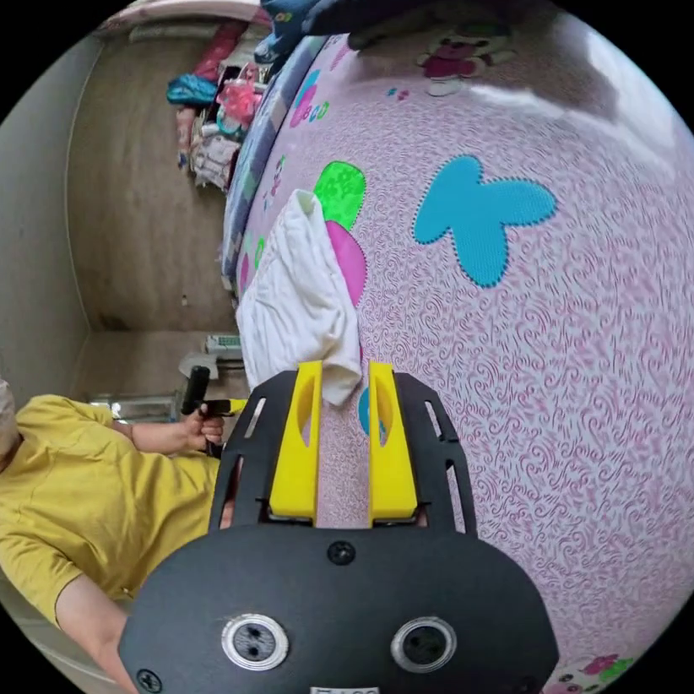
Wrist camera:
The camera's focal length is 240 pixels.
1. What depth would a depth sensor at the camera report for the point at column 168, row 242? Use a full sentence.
The depth at the point at column 168, row 242 is 257.8 cm.
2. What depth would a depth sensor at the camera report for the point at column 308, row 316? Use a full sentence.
The depth at the point at column 308, row 316 is 24.9 cm.
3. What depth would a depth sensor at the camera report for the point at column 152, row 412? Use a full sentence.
The depth at the point at column 152, row 412 is 281.4 cm.
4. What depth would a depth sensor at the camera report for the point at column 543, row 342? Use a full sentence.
The depth at the point at column 543, row 342 is 9.9 cm.
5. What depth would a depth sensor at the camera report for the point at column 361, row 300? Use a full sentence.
The depth at the point at column 361, row 300 is 22.5 cm.
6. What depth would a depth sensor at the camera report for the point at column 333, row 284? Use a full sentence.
The depth at the point at column 333, row 284 is 23.8 cm.
